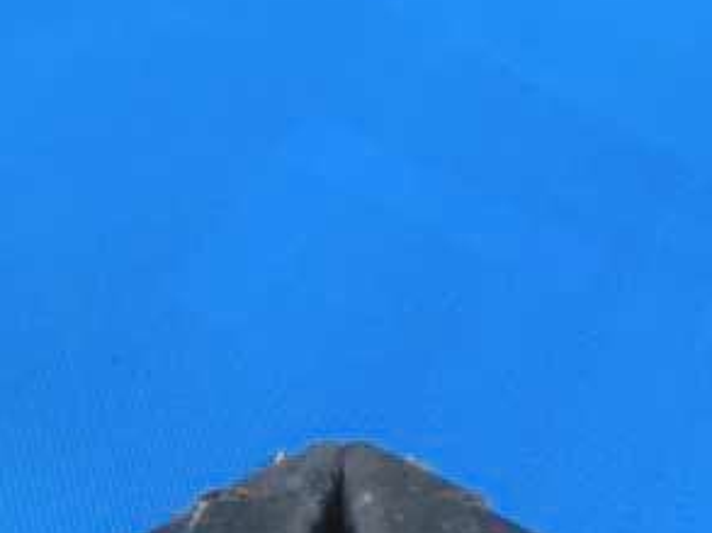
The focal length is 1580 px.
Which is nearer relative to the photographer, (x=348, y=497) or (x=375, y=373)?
(x=348, y=497)

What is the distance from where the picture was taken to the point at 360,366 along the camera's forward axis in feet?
1.007

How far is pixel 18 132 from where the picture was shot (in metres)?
0.334

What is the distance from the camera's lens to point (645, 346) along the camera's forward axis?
12.93 inches

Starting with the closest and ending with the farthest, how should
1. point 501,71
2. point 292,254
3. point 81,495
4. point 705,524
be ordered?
point 81,495, point 705,524, point 292,254, point 501,71

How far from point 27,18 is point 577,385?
14.9 cm

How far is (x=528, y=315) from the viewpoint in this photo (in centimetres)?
32.7

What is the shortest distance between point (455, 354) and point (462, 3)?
120 mm

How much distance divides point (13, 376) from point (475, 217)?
0.110 m

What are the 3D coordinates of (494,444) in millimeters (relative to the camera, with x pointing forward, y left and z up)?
(300, -26, -34)

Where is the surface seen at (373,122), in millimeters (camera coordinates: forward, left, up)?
(361, -4, 32)

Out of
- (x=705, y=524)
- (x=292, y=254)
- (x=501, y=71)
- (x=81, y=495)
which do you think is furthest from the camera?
(x=501, y=71)

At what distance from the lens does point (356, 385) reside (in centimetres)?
30.3

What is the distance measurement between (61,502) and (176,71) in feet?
0.404

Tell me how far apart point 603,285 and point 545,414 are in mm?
43

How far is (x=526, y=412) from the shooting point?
0.307 meters

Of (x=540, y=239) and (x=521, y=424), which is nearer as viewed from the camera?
(x=521, y=424)

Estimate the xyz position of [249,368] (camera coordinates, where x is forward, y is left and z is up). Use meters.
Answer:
(0.300, 0.020, -0.019)

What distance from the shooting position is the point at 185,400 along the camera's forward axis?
11.47 inches

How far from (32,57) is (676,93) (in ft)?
0.511

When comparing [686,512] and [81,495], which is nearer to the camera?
[81,495]

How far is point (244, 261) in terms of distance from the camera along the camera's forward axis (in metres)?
0.321

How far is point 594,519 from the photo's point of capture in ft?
0.957
